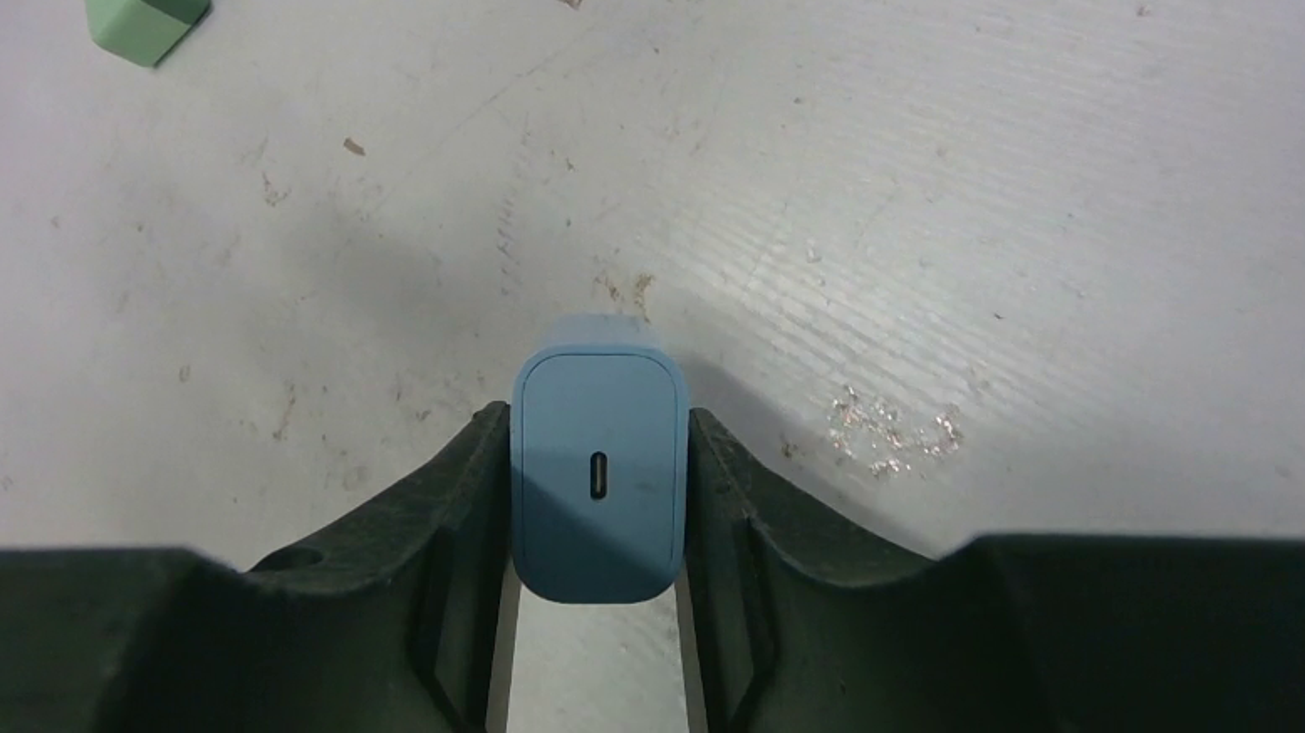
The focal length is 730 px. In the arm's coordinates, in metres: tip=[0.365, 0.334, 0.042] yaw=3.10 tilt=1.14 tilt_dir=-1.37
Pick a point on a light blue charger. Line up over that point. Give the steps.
Light blue charger: pixel (599, 388)
Spot straight below the gripper: (666, 430)
Offset right in the image: about 0.020 m (as if seen from straight overhead; perspective puts the point's pixel left of the landing spot)
Offset up in the image: about 0.001 m
Image right, in the arm's axes = (cos(yaw), sin(yaw)) = (cos(3.10), sin(3.10)) = (-0.999, 0.042)
Image up, in the arm's axes = (-sin(yaw), cos(yaw)) = (-0.042, -0.999)
Move = offset right * image right + offset up * image up = 0.020 * (-0.999, 0.042) + 0.001 * (-0.042, -0.999) = (-0.020, 0.000) m
Target = tip + move = (0.365, 0.334) + (-0.020, 0.000) = (0.345, 0.334) m
Distance to move = sqrt((-0.020)^2 + 0.000^2) = 0.02000 m
Already lined up (within 0.02 m)? 0.02000 >= 0.02, so no
